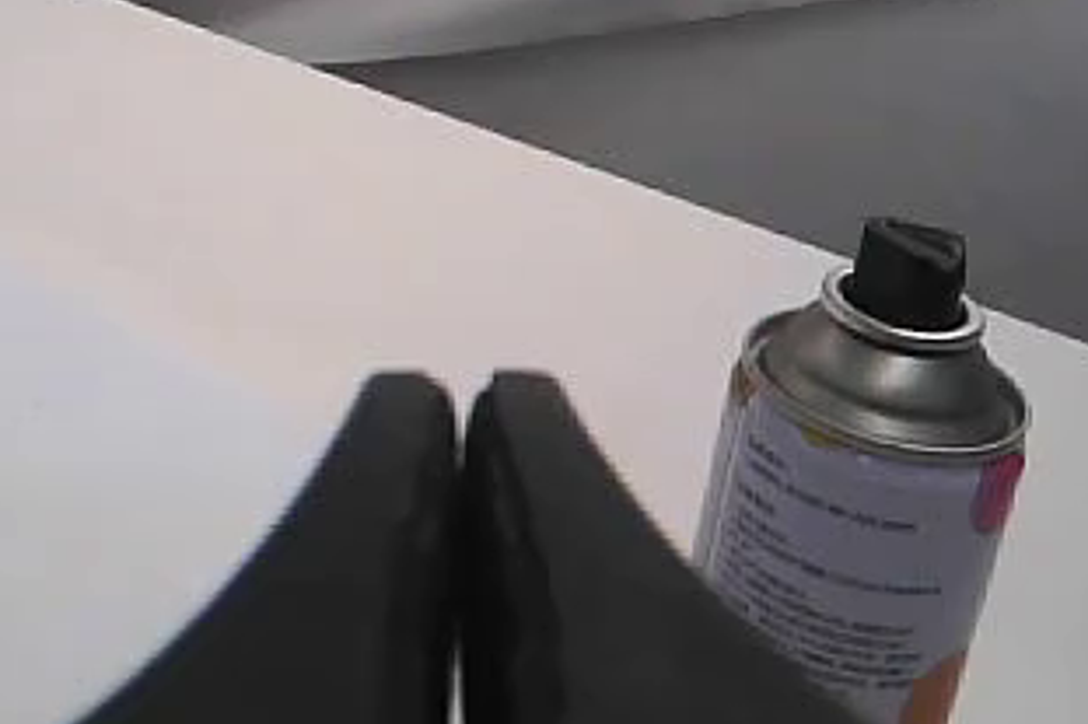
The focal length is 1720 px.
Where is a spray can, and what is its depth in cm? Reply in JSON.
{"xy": [858, 508], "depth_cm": 34.2}
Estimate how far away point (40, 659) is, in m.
0.44
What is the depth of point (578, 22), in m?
1.12
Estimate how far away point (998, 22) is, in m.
1.00
